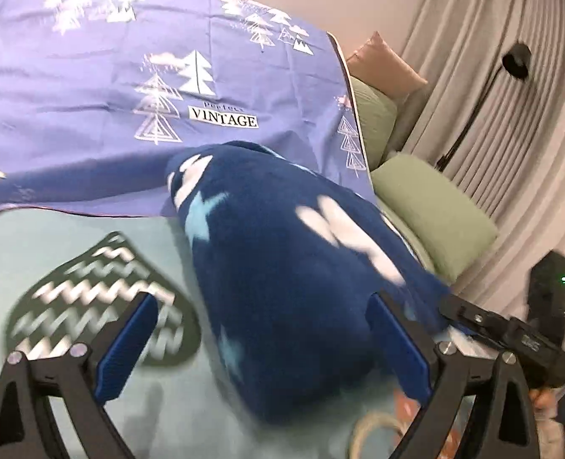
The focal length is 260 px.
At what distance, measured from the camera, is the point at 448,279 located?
0.706 m

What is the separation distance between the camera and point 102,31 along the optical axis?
372 millimetres

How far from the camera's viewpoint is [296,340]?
118 millimetres

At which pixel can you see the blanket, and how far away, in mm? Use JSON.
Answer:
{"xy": [272, 280], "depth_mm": 129}

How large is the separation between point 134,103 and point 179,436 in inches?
19.57

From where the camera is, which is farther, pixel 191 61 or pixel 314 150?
pixel 314 150

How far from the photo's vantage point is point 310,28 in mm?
788

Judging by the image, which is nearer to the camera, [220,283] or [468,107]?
[220,283]

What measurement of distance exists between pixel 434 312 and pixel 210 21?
32.81 inches

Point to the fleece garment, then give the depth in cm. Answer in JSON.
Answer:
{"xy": [289, 294], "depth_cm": 12.4}

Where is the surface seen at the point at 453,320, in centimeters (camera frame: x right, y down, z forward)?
(13.1, 6.9, 15.7)

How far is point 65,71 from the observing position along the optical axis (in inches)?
12.38

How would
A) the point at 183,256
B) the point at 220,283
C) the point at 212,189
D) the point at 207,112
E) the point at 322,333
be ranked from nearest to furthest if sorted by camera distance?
the point at 322,333, the point at 220,283, the point at 212,189, the point at 183,256, the point at 207,112

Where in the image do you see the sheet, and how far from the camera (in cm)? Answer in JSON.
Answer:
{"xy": [62, 96], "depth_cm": 29.8}

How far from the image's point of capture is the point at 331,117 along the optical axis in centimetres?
74.6

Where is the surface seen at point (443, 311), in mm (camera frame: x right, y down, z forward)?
(123, 62, 163)

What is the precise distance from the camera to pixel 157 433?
10.0 cm

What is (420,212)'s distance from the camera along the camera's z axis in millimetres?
820

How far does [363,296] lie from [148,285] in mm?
152

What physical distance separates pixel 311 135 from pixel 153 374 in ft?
2.179
